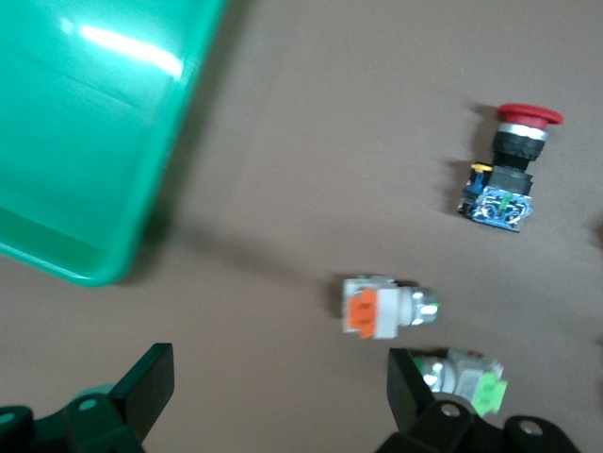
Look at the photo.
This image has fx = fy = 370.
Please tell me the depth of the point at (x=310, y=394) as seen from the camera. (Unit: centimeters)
29.7 cm
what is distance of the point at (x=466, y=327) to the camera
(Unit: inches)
11.2 in
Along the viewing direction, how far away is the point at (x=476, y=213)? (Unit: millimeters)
238 mm
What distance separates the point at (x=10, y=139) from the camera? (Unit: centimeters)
25.6 cm
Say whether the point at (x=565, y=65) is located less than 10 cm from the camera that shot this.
no
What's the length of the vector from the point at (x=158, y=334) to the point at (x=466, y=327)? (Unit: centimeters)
24.2 cm
